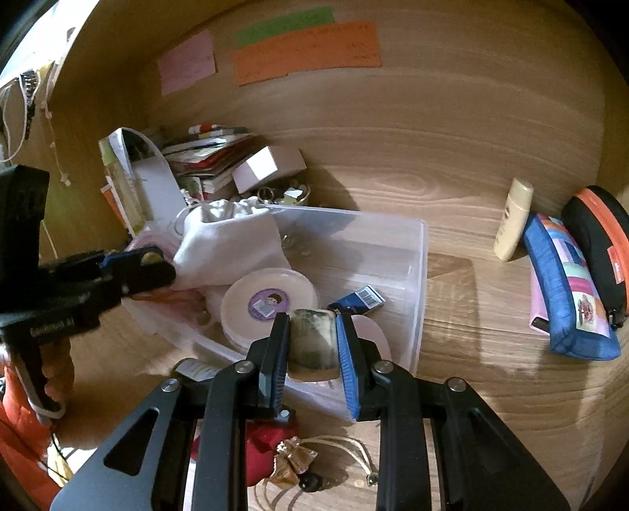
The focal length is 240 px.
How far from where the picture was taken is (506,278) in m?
0.215

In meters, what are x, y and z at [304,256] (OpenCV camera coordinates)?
(-0.008, -0.005, 0.277)

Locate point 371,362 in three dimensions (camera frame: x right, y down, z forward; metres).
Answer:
(0.022, 0.037, 0.081)

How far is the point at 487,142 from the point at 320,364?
0.956ft

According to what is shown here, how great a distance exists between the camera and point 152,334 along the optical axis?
22.5cm

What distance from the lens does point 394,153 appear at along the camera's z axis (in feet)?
0.875

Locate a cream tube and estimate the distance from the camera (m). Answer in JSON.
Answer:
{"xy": [513, 220], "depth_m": 0.199}

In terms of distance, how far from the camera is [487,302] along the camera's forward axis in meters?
0.199

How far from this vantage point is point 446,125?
0.706 feet

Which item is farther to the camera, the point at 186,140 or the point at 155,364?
the point at 186,140

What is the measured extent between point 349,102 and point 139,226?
371 millimetres

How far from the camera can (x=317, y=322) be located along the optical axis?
11.5 centimetres

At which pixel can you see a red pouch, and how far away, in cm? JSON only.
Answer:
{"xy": [263, 444], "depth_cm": 11.1}

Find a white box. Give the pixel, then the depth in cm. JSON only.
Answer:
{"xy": [267, 167], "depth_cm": 26.9}

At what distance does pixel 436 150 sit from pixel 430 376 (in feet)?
0.800

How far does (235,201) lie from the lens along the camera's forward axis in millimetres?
304

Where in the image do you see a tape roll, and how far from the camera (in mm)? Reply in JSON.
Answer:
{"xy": [267, 303], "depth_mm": 158}

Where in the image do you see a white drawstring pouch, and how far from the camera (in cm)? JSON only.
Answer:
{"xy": [228, 244], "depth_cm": 18.9}

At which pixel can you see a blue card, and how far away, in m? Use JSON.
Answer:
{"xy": [360, 299], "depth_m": 0.221}

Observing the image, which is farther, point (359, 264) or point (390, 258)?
point (359, 264)

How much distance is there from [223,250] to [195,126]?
30.3 cm

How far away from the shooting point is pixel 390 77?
20.5 centimetres

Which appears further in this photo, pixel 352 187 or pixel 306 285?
pixel 352 187
